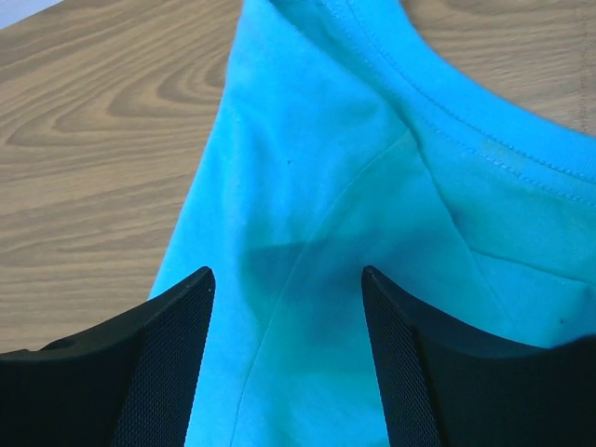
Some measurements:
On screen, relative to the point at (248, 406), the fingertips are higher.
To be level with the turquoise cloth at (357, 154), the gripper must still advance 3.6 centimeters.
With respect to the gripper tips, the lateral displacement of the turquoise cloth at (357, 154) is 2.9 centimeters right.
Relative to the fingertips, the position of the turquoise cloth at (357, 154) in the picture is higher.
